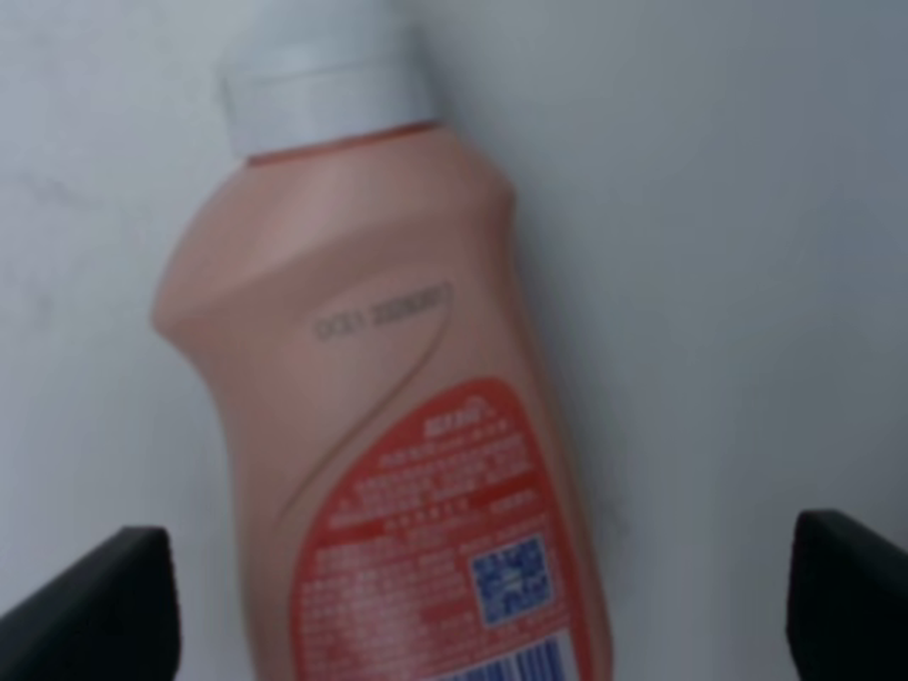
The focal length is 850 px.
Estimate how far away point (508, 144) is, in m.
0.131
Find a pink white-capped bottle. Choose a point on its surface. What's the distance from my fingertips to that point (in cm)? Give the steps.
Where the fingertips would meet: pixel (484, 565), depth ≈ 12.0 cm
Pink white-capped bottle: pixel (385, 427), depth ≈ 11.2 cm
Ahead = object depth - fingertip depth = 11.2 - 12.0 = -0.8 cm
Right of the fingertips ≈ -1.3 cm
Down from the fingertips ≈ -2.0 cm
Total distance = sqrt(ahead^2 + right^2 + down^2) = sqrt((-0.8)^2 + (-1.3)^2 + (-2.0)^2) = 2.5 cm
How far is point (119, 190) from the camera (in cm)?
12.6
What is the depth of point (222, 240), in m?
0.112
